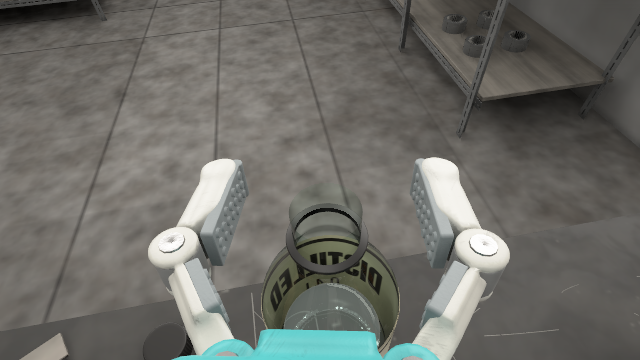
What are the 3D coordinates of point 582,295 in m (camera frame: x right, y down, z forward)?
(0.213, 0.094, 0.283)

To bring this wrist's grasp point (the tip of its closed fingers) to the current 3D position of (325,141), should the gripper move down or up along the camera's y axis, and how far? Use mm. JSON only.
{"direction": "up", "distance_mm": 173}

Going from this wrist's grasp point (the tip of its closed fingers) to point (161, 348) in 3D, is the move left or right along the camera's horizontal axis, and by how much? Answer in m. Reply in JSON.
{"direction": "left", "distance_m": 0.118}

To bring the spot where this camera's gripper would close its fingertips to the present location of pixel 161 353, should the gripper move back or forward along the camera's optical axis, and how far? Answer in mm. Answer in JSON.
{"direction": "forward", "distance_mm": 132}

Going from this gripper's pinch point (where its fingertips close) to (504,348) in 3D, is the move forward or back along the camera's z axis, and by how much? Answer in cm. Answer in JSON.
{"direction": "forward", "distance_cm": 13.9}

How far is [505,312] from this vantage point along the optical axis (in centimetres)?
27.7

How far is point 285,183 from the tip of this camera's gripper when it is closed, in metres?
1.289

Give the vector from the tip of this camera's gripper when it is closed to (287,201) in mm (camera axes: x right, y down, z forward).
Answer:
(-127, 81, 1218)

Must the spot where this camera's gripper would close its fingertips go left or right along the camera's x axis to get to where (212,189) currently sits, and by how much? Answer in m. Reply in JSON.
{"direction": "left", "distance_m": 0.036}

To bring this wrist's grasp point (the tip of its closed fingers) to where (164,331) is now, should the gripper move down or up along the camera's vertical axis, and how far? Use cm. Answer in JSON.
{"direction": "down", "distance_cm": 11.2}

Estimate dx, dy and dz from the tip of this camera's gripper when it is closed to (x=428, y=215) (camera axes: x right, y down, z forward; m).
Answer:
(0.029, 0.009, -0.019)

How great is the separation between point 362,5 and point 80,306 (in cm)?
244.1

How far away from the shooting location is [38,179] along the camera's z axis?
1.477 m

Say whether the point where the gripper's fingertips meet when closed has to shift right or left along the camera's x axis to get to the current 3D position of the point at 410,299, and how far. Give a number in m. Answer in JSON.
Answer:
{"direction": "right", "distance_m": 0.072}

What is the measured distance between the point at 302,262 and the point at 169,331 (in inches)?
7.52

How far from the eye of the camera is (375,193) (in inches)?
53.01

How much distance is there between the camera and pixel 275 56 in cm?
209.0

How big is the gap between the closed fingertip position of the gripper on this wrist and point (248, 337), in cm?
20.3

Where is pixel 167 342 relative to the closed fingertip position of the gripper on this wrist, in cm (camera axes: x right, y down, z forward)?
(-11.5, 11.8, 13.7)
